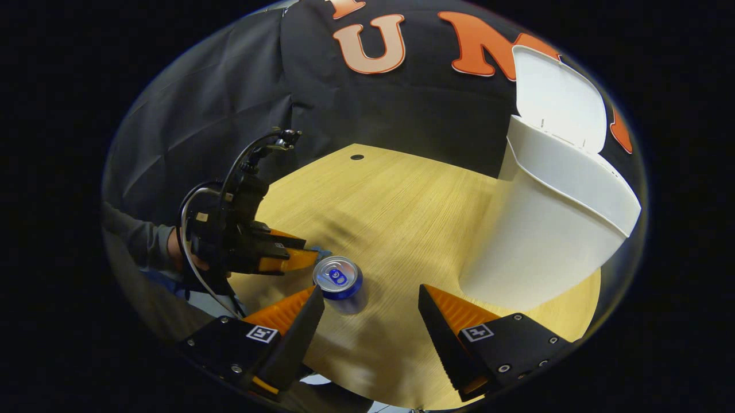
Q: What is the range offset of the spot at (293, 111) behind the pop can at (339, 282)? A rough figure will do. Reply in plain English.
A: The spot at (293, 111) sits deeper in the scene than the pop can at (339, 282), by 409 mm.
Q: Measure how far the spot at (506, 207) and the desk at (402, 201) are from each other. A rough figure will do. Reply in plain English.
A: The segment joining the spot at (506, 207) and the desk at (402, 201) has a length of 313 mm.
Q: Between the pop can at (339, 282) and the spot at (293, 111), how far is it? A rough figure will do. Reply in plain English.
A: The pop can at (339, 282) lies at a distance from the spot at (293, 111) of about 724 mm.
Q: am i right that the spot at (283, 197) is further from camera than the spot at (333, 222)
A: yes
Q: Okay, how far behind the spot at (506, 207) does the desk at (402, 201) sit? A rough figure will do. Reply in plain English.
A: Along the optical axis, the desk at (402, 201) is offset behind the spot at (506, 207) by 310 mm.
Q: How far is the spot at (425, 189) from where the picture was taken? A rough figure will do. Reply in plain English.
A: From where the picture was taken, the spot at (425, 189) is about 465 mm away.
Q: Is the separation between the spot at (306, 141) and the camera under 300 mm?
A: no
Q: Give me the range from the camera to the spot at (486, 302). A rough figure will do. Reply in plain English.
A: The spot at (486, 302) has a depth from the camera of 210 mm.
